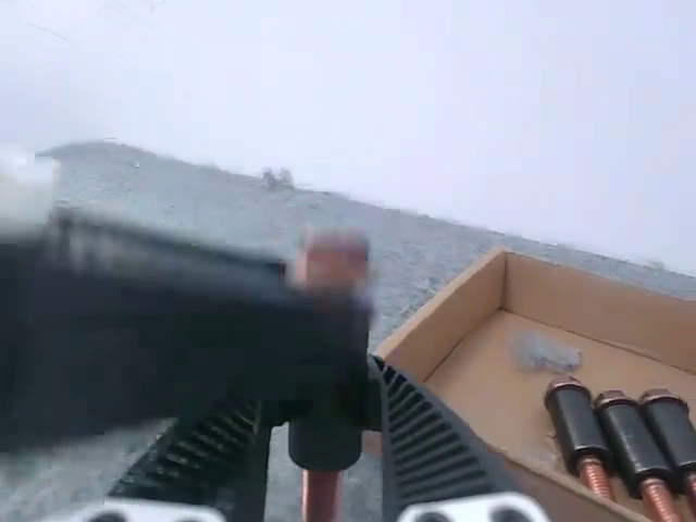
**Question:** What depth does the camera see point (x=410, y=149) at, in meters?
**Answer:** 0.458 m.

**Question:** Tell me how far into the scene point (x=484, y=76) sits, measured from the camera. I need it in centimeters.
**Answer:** 40.5 cm.

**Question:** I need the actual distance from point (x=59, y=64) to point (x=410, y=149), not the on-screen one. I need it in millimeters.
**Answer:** 510 mm.

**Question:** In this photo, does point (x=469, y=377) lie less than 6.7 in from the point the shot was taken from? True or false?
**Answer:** False.

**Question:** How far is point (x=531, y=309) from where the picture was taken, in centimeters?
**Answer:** 30.0 cm.

